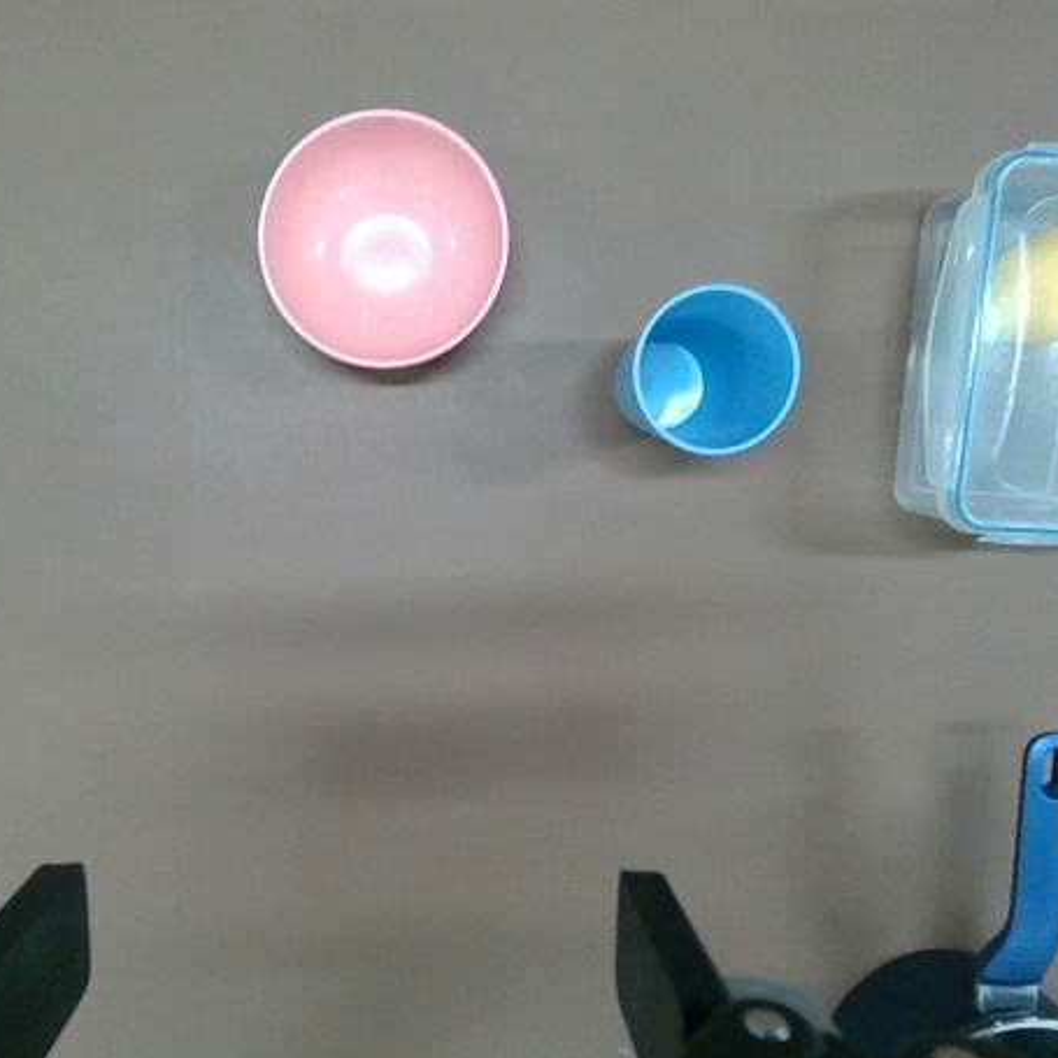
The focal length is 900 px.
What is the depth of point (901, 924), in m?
0.59
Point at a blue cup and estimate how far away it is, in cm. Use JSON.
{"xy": [710, 373], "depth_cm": 53.4}
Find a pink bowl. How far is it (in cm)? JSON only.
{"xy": [384, 215], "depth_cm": 51.9}
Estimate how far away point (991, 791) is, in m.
0.58
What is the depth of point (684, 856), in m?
0.58
